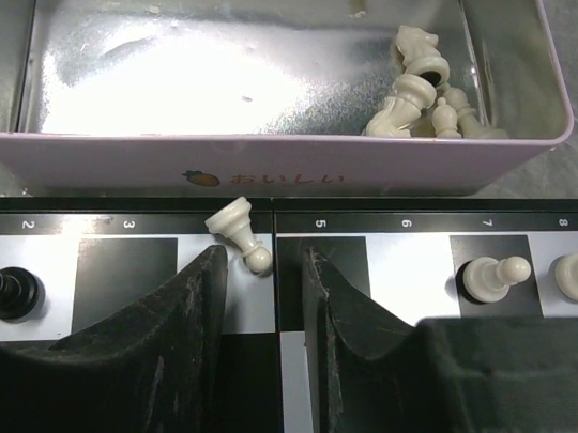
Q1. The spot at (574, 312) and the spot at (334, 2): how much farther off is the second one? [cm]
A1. 3.9 cm.

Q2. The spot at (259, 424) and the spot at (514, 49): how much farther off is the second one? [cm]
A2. 3.6 cm.

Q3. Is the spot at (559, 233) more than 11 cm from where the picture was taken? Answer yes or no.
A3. Yes.

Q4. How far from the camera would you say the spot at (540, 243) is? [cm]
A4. 17.5 cm.

